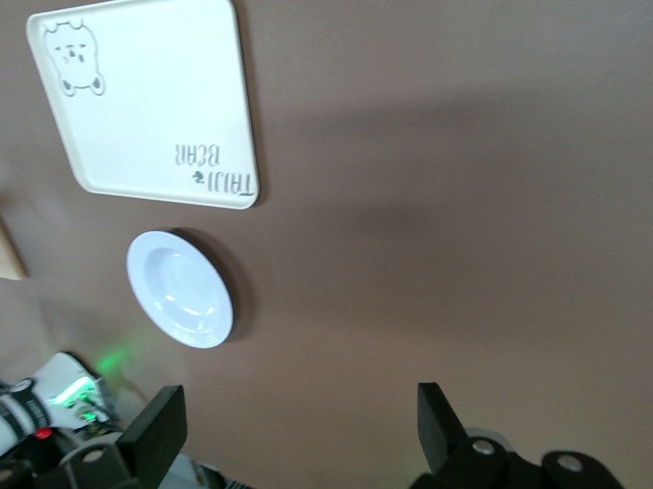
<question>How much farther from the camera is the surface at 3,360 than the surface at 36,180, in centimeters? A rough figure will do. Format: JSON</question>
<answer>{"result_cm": 52}</answer>
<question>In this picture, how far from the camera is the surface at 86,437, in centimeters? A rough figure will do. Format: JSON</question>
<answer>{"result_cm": 103}</answer>
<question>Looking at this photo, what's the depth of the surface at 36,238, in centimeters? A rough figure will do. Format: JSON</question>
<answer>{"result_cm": 85}</answer>
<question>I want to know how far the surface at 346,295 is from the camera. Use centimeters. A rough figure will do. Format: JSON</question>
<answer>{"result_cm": 54}</answer>
